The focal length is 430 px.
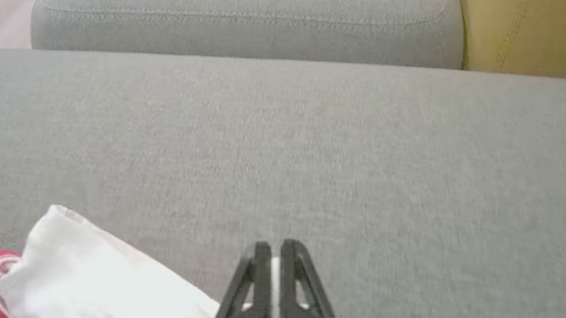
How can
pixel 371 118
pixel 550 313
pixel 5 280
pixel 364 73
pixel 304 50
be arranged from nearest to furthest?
1. pixel 5 280
2. pixel 550 313
3. pixel 371 118
4. pixel 364 73
5. pixel 304 50

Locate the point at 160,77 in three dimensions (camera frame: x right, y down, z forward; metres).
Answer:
(-0.103, -0.068, 0.372)

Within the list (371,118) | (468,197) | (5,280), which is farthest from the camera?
(371,118)

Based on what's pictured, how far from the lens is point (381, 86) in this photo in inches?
14.12

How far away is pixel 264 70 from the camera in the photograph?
379mm

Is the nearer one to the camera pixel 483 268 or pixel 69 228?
pixel 69 228

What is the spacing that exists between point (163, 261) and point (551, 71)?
46.7 cm

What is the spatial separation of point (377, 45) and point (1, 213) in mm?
418

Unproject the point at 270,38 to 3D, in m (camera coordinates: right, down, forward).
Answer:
(-0.015, -0.139, 0.525)

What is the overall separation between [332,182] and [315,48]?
28.5 cm

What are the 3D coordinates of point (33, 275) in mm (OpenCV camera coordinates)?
(-97, 45, 159)

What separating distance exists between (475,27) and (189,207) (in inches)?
17.67

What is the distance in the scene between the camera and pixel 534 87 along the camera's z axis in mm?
369

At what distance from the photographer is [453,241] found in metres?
0.246

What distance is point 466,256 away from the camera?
0.239m

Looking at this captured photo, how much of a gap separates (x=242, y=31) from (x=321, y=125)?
0.831 feet

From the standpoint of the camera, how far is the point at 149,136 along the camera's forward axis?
12.22 inches

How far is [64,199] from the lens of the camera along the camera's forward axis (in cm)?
26.8

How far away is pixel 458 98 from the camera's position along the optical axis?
0.349 m

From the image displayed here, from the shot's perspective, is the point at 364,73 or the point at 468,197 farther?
the point at 364,73

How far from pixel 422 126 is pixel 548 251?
0.118m

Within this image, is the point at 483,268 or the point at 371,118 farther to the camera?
the point at 371,118

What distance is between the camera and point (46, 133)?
12.44 inches
